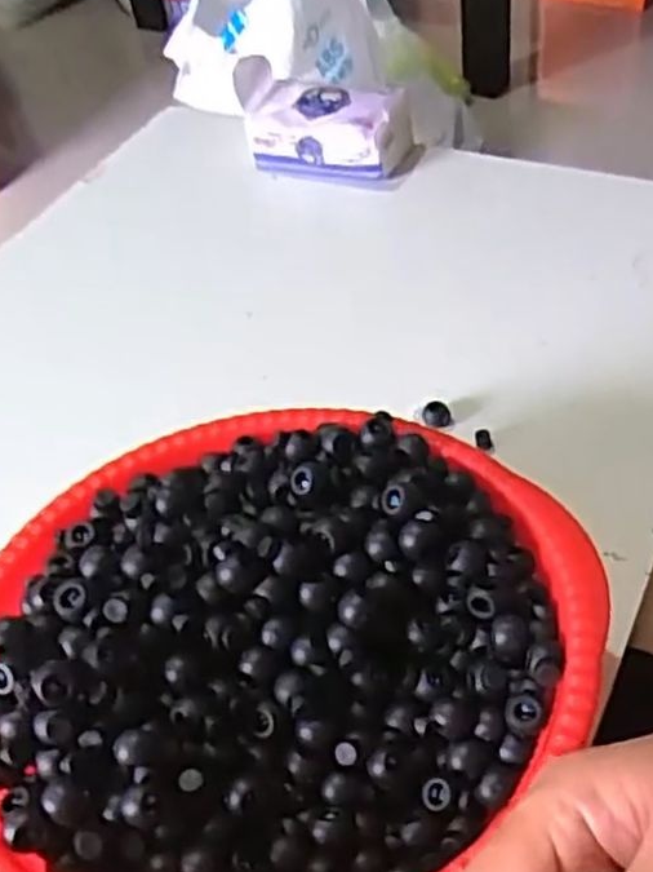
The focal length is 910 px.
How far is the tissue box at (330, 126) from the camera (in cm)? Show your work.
Edge pixels: (244, 127), (415, 140)
Real span ≈ 13.1 cm
Span in pixels = √((415 - 244)² + (140 - 127)²) = 171 px
Distance from the camera = focal length · real span / span in pixels = 910 · 13.1 / 171 = 69.7 cm
